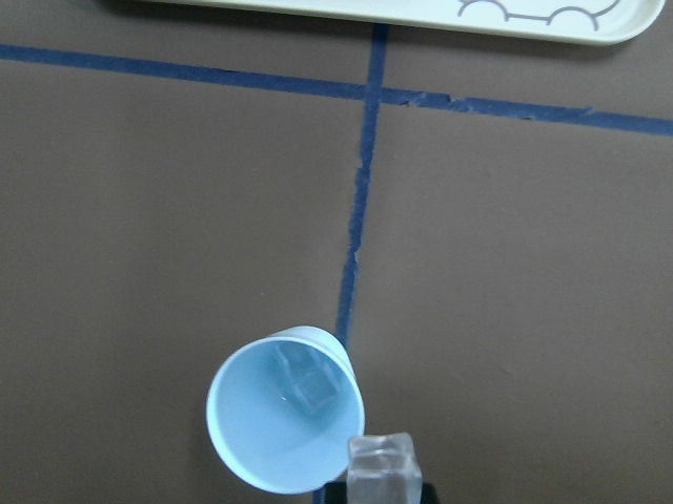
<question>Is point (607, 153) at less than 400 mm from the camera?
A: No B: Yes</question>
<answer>B: Yes</answer>
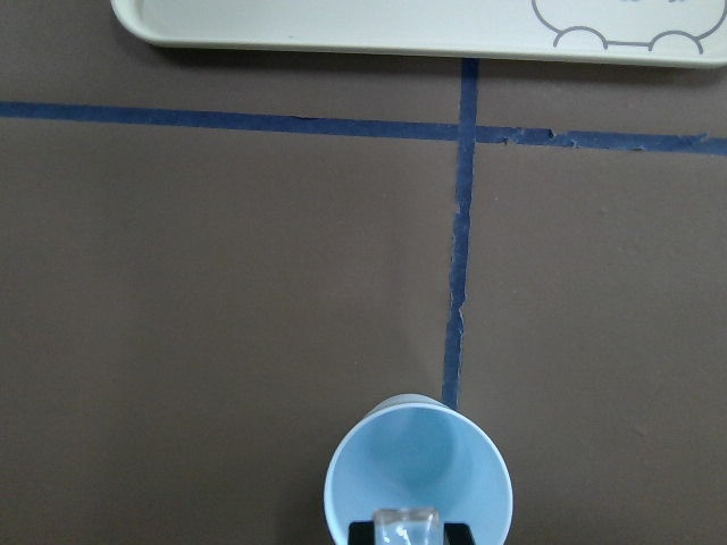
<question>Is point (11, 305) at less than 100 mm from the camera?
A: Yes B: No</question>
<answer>B: No</answer>
